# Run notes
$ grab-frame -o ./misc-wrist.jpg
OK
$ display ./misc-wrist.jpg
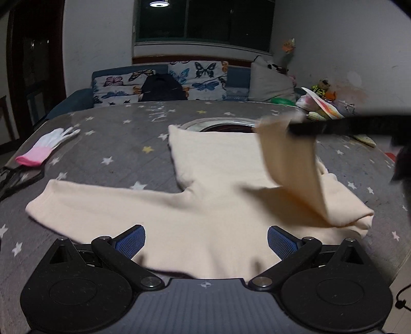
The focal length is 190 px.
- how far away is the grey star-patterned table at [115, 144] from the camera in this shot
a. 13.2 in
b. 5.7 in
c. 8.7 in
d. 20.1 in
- a. 13.2 in
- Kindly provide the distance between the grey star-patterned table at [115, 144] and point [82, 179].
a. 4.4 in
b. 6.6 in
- a. 4.4 in
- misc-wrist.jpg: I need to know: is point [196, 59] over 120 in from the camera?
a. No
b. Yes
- a. No
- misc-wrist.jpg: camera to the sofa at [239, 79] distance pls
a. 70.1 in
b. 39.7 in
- a. 70.1 in
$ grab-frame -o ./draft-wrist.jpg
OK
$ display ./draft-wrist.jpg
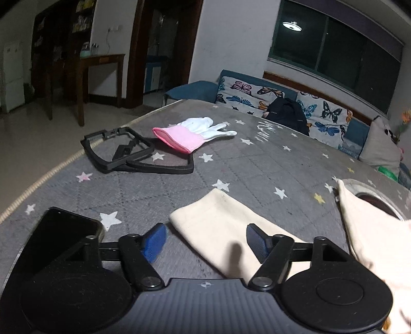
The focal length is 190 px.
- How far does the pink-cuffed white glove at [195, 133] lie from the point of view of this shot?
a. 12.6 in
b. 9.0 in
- a. 12.6 in
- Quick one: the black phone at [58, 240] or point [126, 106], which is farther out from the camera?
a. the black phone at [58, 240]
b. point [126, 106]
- b. point [126, 106]
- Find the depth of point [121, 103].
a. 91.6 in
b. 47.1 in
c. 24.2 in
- a. 91.6 in
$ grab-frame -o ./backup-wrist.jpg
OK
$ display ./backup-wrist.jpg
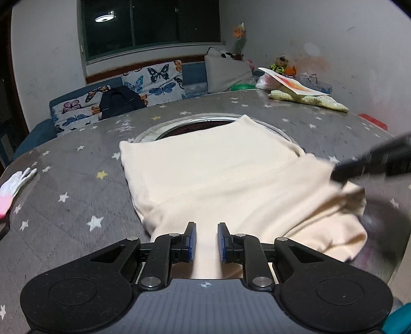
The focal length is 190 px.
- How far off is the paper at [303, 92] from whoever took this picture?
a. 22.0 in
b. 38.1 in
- a. 22.0 in
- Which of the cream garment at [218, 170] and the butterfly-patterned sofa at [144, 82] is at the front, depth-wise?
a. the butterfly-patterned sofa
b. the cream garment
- b. the cream garment
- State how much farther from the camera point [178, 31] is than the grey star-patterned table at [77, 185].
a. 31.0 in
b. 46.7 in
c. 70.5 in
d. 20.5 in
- c. 70.5 in
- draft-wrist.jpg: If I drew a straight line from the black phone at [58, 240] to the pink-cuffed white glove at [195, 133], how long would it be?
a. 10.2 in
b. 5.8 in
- a. 10.2 in
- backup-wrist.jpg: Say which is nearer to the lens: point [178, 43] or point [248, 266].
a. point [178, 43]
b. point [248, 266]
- b. point [248, 266]
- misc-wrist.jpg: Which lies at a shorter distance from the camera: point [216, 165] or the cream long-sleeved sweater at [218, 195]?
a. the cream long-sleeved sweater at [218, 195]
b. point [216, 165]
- a. the cream long-sleeved sweater at [218, 195]
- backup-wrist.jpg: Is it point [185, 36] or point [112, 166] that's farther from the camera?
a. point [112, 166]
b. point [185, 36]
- b. point [185, 36]
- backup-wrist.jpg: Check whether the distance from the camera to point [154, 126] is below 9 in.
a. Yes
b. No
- b. No
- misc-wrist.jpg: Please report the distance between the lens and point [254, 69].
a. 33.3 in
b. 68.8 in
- b. 68.8 in
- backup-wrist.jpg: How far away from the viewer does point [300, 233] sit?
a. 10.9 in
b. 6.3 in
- b. 6.3 in
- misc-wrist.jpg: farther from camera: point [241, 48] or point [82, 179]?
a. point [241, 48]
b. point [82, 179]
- a. point [241, 48]
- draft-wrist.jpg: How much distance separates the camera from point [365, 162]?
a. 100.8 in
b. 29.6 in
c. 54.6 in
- c. 54.6 in
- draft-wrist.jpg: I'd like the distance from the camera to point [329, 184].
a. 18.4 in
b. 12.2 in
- b. 12.2 in
